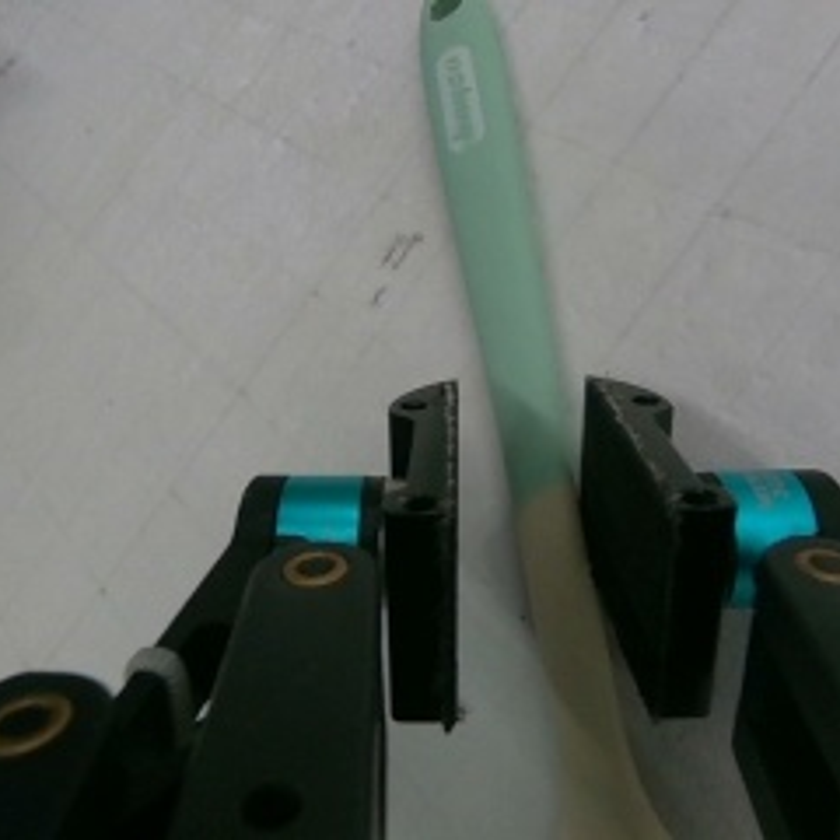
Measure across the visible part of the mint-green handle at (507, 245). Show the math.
Real size ≈ 1.4 cm
Opposite edges: (459, 255), (538, 240)
Apparent size = √((538 − 459)² + (255 − 240)²) = 80 px
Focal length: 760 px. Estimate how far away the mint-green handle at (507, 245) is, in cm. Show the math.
Depth = focal length × real size / apparent size = 760 × 1.4 / 80 = 13.3 cm
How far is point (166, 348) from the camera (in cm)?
16.3
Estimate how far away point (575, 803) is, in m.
0.096
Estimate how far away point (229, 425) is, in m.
0.147
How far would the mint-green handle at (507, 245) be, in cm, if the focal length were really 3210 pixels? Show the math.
Depth = focal length × real size / apparent size = 3210 × 1.4 / 80 = 56.2 cm
